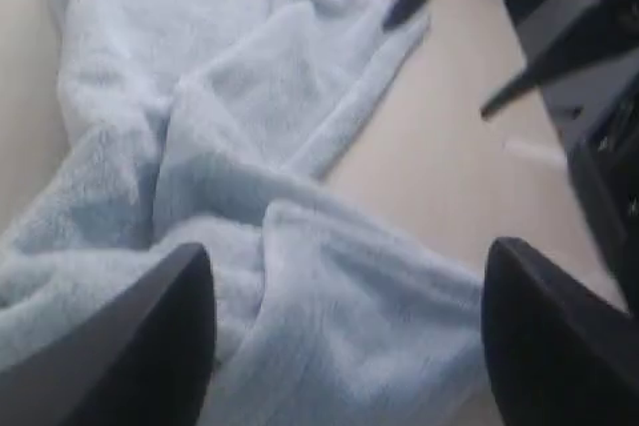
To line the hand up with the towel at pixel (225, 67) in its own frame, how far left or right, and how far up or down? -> Left 9.0 cm; down 4.2 cm
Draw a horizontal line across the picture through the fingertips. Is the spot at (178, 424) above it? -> No
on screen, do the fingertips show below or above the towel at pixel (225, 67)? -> Below
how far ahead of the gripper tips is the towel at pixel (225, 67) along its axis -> Approx. 35.8 cm
